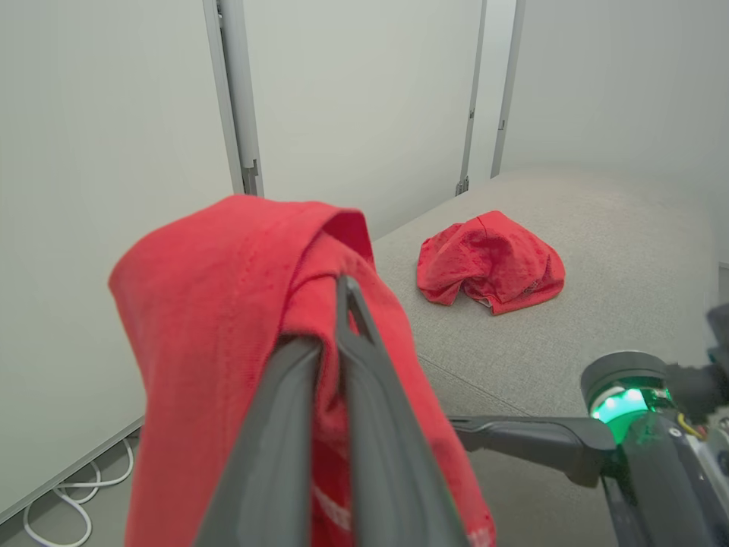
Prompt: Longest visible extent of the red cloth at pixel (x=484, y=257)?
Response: 0.184 meters

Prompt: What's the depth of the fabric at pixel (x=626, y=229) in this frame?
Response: 0.715 meters

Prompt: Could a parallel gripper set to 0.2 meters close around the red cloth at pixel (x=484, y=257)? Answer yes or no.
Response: yes

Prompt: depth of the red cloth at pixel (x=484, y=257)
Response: 0.498 meters

